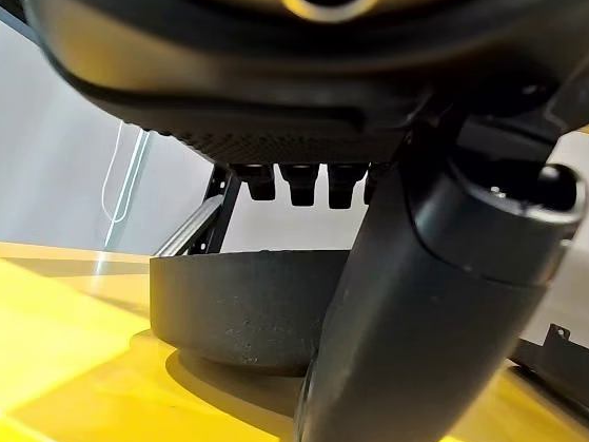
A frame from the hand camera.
**How far from the camera would you say the spot at (200, 319) is?
(A) 11 cm
(B) 17 cm**
A

**Give the 3D distance separating the spot at (376, 283) and the spot at (220, 215).
(A) 115 cm
(B) 55 cm
(C) 26 cm
(D) 12 cm**
B

**Let me know the depth of the spot at (429, 20).
(A) 3 cm
(B) 4 cm**
B

**Estimate the distance between the camera and the spot at (340, 6).
(A) 6 cm
(B) 4 cm
(C) 2 cm
(D) 3 cm**
B

**Depth reading at the spot at (220, 215)?
(A) 59 cm
(B) 36 cm**
A

**Along the camera's optical axis, how much farther is the spot at (309, 252) than the spot at (376, 283)?
(A) 7 cm
(B) 3 cm**
B

**What's the depth to the spot at (476, 252)?
(A) 37 cm
(B) 5 cm
(C) 19 cm
(D) 9 cm**
B

